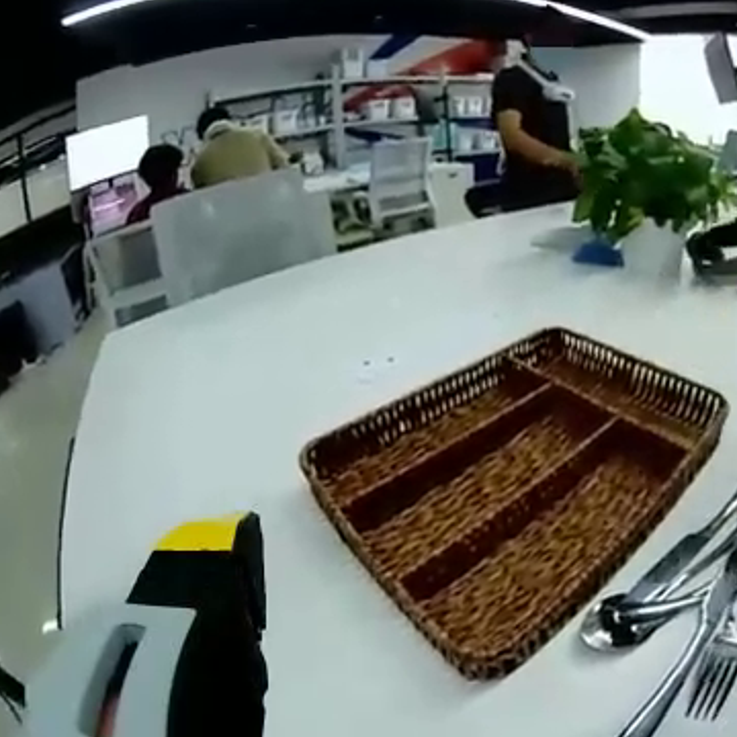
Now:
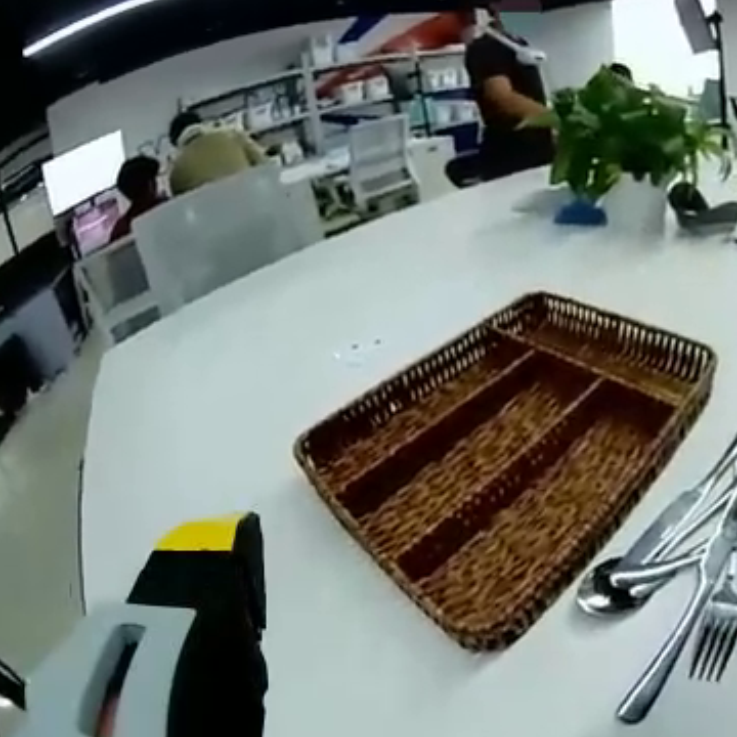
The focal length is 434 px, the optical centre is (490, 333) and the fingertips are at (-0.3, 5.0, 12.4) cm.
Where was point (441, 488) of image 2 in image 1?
[446, 512]
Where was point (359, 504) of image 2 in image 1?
[363, 520]
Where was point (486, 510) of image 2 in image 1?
[493, 538]
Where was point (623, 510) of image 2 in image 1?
[630, 548]
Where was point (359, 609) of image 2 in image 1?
[359, 623]
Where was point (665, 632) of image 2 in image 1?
[665, 670]
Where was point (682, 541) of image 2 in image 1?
[685, 582]
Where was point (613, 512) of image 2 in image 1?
[621, 550]
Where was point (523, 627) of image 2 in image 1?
[524, 656]
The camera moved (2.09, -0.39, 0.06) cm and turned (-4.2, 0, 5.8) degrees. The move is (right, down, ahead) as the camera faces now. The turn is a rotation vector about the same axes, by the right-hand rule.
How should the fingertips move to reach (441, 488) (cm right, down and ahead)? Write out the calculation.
Same point in image 1: (446, 512)
Lens distortion: too large to triangulate
Estimated depth ≈ 35.9 cm
Right of the camera ≈ -4.3 cm
Down from the camera ≈ 13.5 cm
Offset = (right, down, depth) - fingertips = (-4.3, 13.5, 35.9) - (-0.3, 5.0, 12.4) = (-4.0, 8.5, 23.5) cm
Between the fingers? no
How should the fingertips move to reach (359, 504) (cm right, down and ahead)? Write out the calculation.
Same point in image 1: (363, 520)
Lens distortion: too large to triangulate
Estimated depth ≈ 33.8 cm
Right of the camera ≈ -11.2 cm
Down from the camera ≈ 14.6 cm
Offset = (right, down, depth) - fingertips = (-11.2, 14.6, 33.8) - (-0.3, 5.0, 12.4) = (-10.9, 9.6, 21.4) cm
Between the fingers? no
